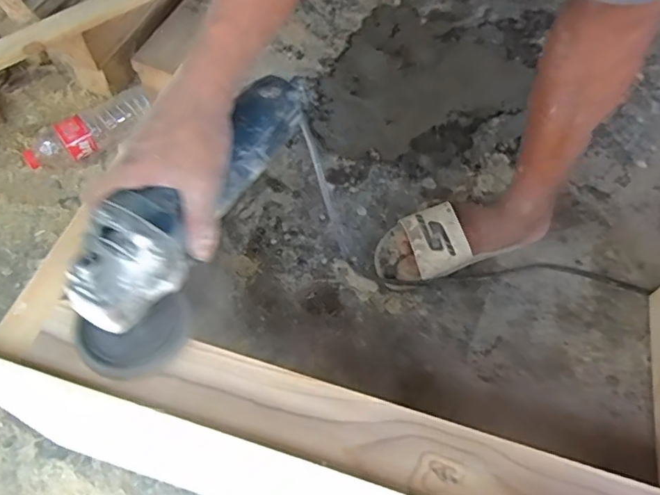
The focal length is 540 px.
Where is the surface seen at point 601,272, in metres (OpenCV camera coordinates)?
(0.421, 0.039, 0.842)

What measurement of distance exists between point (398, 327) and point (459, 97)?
480mm

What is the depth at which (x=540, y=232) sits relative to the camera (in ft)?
2.67

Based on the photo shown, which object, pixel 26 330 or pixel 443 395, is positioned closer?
pixel 26 330

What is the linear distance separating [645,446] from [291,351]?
0.47 m

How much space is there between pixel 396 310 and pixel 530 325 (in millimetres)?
193

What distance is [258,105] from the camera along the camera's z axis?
46.3 cm

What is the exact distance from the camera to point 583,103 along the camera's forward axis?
59.5cm

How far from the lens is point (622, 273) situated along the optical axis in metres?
0.84

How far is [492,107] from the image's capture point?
100.3 cm

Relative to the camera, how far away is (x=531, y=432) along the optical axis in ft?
2.31

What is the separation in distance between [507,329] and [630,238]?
27.3cm

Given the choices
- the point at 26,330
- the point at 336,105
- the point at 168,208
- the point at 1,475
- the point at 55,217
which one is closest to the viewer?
the point at 168,208

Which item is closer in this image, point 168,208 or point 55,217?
point 168,208

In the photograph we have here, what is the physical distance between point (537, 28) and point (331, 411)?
100.4 centimetres

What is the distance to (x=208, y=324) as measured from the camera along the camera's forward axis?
76.3cm

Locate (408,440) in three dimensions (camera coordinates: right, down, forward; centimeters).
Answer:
(6.3, 15.5, 43.4)

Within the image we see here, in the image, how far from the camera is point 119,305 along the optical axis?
1.275ft

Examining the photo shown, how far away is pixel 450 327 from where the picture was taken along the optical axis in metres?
0.78

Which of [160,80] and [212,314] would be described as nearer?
[212,314]

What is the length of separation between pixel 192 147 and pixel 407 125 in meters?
0.66

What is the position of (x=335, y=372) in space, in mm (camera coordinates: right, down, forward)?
(8, 172, 742)

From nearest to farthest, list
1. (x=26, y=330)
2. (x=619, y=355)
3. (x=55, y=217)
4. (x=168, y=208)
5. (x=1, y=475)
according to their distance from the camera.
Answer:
(x=168, y=208), (x=26, y=330), (x=1, y=475), (x=619, y=355), (x=55, y=217)
